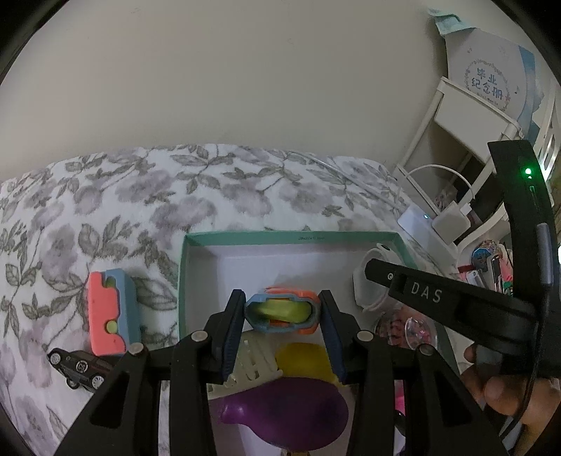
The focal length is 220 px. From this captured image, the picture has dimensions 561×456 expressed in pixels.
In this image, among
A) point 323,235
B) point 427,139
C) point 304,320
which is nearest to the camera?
point 304,320

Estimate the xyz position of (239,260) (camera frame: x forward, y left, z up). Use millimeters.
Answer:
(189, 36, -18)

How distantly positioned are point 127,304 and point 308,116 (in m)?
0.382

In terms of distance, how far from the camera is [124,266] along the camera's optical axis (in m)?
0.157

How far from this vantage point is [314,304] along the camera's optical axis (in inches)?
4.37

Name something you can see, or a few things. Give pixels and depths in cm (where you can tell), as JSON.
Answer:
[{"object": "black toy car", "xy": [81, 368]}, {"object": "blue-and-orange toy block", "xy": [283, 313], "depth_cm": 11.0}, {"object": "floral blanket", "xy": [147, 200], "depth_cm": 21.0}, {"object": "teal-rimmed box", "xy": [291, 237], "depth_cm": 19.4}, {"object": "matching orange-and-blue block", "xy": [109, 312], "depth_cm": 11.4}]

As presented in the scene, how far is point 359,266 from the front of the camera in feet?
0.639

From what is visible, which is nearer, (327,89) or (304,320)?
(304,320)

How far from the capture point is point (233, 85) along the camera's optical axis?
0.875 ft

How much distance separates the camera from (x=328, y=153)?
15.91 inches

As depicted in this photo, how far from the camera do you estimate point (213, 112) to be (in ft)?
0.955

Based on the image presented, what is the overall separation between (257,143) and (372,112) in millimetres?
247

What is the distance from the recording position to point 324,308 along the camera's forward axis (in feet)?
0.352

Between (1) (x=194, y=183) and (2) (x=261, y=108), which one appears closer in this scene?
(1) (x=194, y=183)

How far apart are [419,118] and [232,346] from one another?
0.577m

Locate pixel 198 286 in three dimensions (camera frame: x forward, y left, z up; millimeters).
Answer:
(164, 66, -36)

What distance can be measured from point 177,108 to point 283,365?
0.361 metres

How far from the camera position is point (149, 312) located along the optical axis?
0.141 metres
